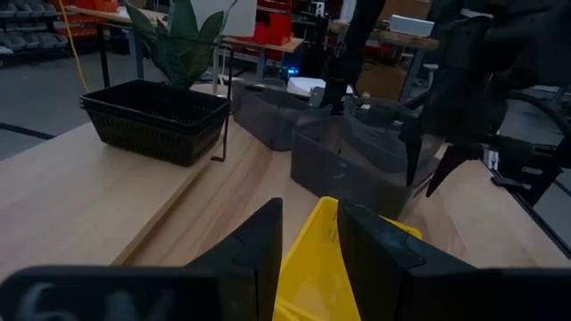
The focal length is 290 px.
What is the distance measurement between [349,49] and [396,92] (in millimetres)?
2238

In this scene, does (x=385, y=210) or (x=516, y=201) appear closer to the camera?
(x=385, y=210)

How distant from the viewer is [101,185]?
33.6 centimetres

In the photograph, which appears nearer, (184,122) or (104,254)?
(104,254)

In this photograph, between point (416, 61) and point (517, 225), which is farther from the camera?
point (416, 61)

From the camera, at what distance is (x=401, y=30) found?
2188mm

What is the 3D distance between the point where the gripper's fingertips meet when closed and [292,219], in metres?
0.29

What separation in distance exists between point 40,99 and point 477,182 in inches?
135.57

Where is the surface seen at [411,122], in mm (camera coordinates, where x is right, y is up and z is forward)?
(150, 50, 350)

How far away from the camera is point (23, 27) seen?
11.278ft

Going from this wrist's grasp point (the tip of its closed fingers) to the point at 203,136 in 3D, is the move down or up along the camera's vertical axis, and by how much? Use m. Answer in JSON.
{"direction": "up", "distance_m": 0.055}

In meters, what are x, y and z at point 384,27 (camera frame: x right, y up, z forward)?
(0.751, 1.056, 2.221)

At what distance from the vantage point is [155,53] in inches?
18.17

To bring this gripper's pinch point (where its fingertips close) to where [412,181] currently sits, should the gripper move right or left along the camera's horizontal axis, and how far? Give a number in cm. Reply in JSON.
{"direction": "right", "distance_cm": 14.8}

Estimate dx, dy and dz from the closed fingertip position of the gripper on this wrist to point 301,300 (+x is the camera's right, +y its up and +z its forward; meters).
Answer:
(0.003, -0.116, 0.174)

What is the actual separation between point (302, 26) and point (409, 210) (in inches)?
108.41

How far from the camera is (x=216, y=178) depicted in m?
0.45

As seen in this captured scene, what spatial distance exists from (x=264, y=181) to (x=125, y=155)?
0.20 metres

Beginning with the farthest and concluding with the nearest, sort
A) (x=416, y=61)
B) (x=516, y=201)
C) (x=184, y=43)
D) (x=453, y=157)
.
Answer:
1. (x=416, y=61)
2. (x=516, y=201)
3. (x=184, y=43)
4. (x=453, y=157)

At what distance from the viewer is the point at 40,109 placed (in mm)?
2492

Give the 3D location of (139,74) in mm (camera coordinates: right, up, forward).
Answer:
(-1679, 1009, 3248)

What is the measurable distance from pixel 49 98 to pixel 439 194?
340.8cm

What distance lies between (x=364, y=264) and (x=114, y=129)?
0.40 meters

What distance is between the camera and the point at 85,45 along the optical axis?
3.62m

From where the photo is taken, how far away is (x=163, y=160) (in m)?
0.39

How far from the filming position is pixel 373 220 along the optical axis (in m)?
0.08

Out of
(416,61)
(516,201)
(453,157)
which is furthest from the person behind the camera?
(416,61)
